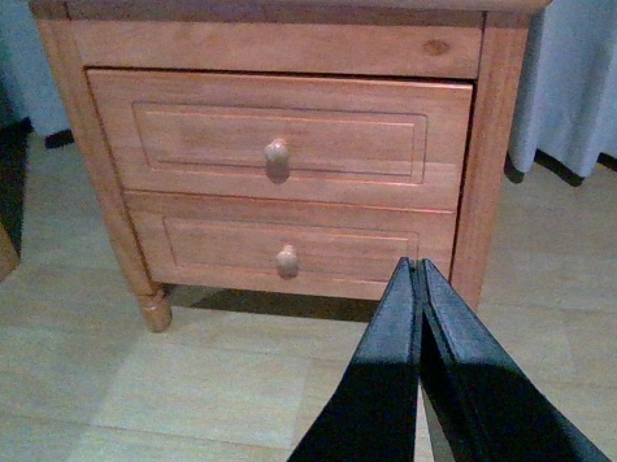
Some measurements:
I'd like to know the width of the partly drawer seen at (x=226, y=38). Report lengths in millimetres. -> approx. 58 millimetres
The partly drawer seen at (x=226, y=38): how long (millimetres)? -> approx. 381 millimetres
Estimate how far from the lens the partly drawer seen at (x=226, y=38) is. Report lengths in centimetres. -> approx. 47.8 centimetres
